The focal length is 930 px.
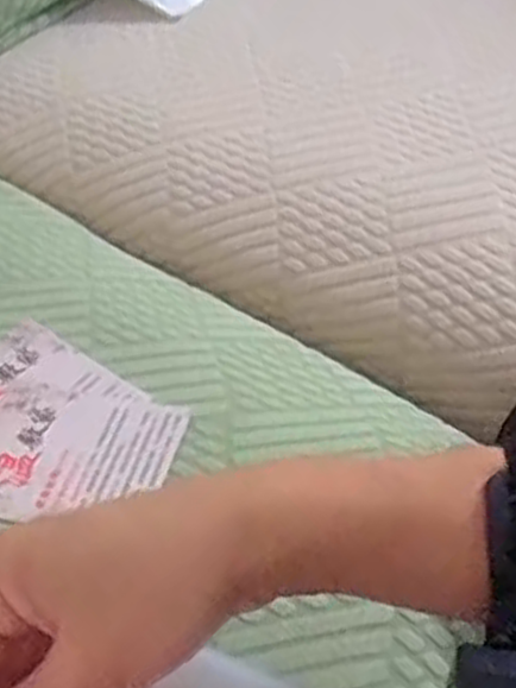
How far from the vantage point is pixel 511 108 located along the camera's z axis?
592 mm

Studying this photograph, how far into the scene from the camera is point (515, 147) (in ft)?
1.87

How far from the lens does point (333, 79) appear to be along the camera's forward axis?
0.64m

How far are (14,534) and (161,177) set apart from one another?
328 millimetres

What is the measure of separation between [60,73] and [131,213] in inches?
5.70

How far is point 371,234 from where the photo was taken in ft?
1.77

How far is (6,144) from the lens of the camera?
630mm

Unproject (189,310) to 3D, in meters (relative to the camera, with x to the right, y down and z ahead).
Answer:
(-0.039, -0.019, 0.526)

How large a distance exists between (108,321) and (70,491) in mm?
114

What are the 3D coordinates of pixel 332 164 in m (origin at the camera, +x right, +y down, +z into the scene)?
(0.046, -0.110, 0.574)

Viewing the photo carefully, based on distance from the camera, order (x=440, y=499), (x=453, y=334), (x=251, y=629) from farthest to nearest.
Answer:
(x=453, y=334) → (x=251, y=629) → (x=440, y=499)

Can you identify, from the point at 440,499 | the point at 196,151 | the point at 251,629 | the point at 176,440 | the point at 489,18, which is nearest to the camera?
the point at 440,499

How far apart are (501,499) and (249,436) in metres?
0.18

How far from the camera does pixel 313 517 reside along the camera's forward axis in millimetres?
296

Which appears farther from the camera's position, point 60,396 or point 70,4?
point 70,4

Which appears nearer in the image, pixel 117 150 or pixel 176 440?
pixel 176 440

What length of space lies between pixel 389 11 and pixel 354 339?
0.29 meters

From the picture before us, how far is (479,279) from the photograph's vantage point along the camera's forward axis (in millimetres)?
511

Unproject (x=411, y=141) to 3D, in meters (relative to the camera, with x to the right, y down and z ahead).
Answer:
(0.095, -0.126, 0.582)

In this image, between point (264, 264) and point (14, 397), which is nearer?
point (14, 397)

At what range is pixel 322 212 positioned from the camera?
55.3cm

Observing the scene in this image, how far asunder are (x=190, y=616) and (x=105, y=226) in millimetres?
344

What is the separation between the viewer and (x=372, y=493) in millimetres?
293
